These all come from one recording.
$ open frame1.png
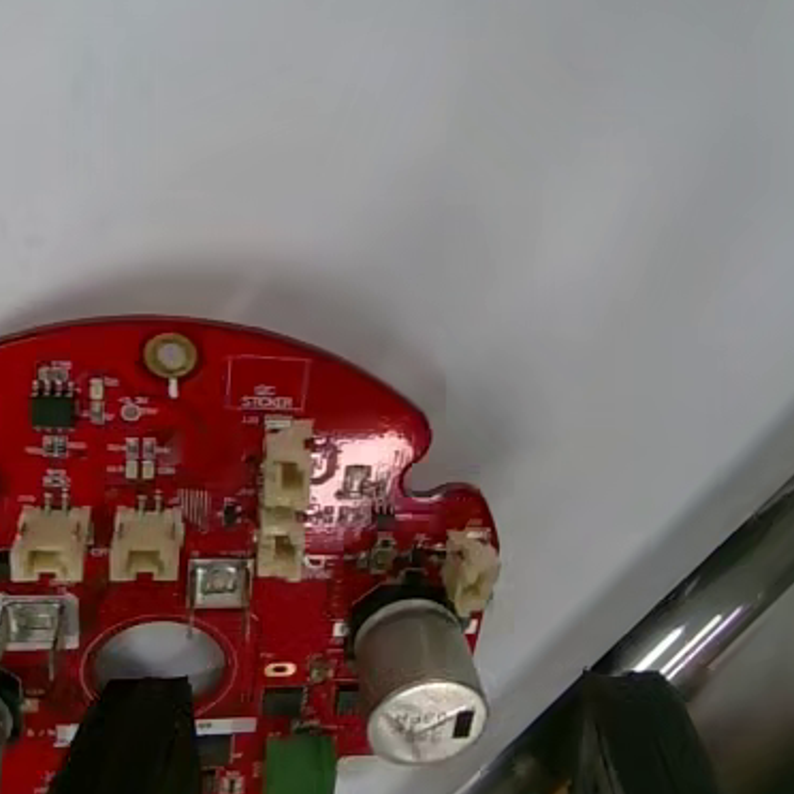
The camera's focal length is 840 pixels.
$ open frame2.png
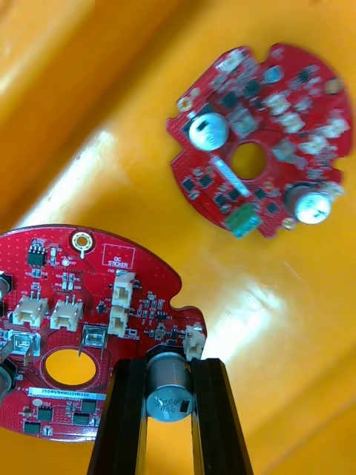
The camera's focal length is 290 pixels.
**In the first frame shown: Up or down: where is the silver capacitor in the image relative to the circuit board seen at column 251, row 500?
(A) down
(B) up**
A

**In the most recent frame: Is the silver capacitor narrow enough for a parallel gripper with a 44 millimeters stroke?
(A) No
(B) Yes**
B

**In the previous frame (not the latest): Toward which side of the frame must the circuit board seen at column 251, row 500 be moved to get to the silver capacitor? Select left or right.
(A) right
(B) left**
A

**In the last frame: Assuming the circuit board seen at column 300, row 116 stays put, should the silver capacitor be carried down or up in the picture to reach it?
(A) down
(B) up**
B

